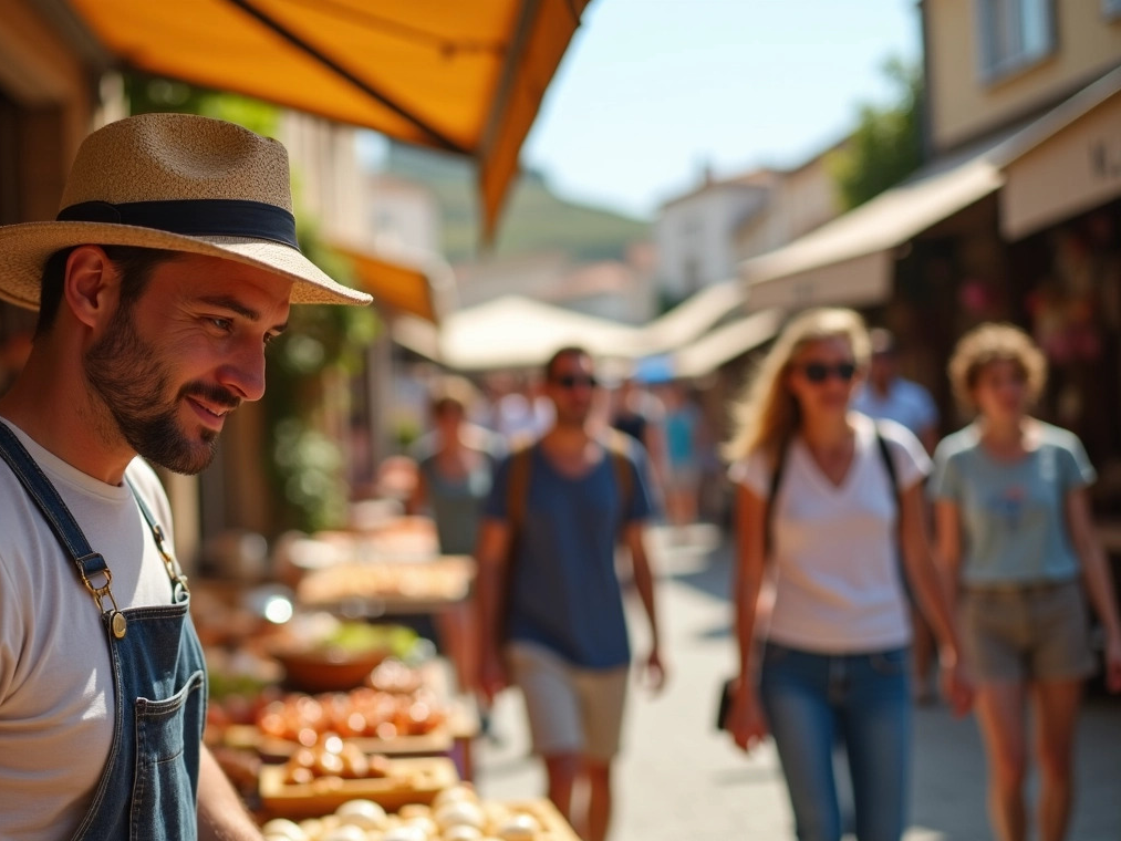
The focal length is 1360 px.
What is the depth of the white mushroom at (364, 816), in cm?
350.0
